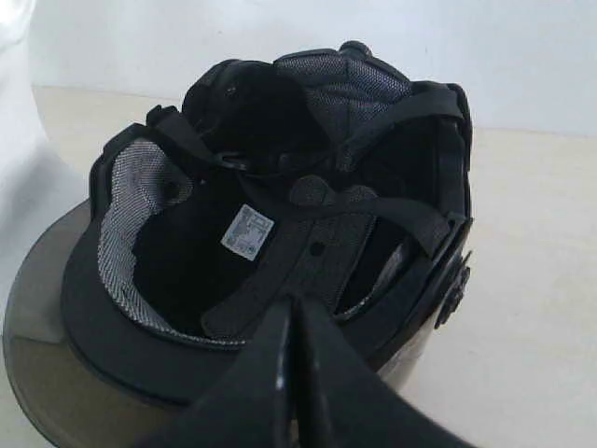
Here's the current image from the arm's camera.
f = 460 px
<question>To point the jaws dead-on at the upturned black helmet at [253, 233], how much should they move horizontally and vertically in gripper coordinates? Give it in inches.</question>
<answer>To center the upturned black helmet at [253, 233] on the tool axis, the gripper moves 1.3 inches left and 3.3 inches down.</answer>
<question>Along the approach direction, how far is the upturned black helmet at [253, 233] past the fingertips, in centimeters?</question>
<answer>The upturned black helmet at [253, 233] is 24.6 centimeters ahead.</answer>
